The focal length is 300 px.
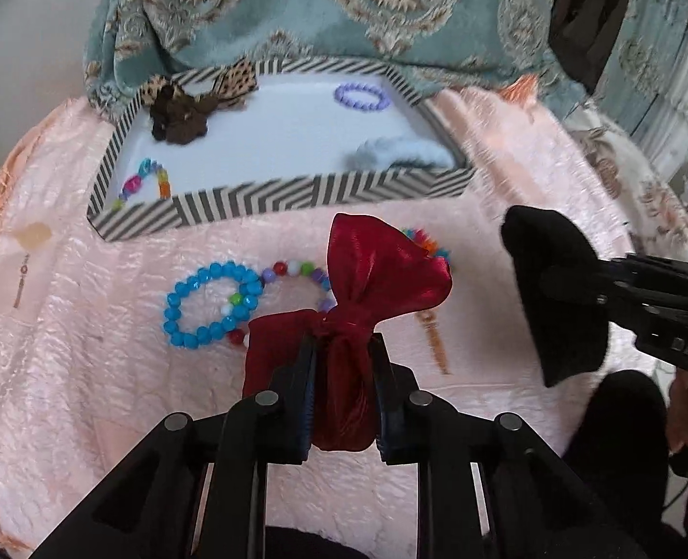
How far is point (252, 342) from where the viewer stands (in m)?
0.119

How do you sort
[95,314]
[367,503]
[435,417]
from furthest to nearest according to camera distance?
[95,314] > [367,503] > [435,417]

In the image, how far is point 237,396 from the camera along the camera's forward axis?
0.493ft

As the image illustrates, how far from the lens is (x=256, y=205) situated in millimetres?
208

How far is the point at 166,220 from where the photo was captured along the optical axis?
19.0 cm

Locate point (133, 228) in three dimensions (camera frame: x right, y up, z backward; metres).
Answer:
(-0.160, 0.038, -0.184)

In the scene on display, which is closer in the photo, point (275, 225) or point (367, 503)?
point (367, 503)

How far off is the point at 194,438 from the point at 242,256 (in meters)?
0.150

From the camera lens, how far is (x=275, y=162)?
9.80 inches

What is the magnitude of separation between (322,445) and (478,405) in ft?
0.384

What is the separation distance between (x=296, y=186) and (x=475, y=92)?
0.372 m

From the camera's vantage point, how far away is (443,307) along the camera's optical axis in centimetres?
19.8

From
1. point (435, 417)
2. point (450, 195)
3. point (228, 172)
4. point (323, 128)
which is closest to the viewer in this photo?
point (435, 417)

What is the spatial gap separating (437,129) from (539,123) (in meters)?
0.308

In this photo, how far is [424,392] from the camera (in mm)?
79

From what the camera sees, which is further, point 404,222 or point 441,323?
point 404,222

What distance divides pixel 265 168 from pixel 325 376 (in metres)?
0.201

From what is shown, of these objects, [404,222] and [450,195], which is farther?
[450,195]

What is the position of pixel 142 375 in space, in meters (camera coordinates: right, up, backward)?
(-0.122, -0.059, -0.145)

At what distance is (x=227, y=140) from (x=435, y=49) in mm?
374

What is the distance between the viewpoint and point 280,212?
0.222 m

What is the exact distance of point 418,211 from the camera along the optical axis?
0.246m

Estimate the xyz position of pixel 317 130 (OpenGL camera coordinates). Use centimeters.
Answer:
(-2.7, 15.4, -28.0)
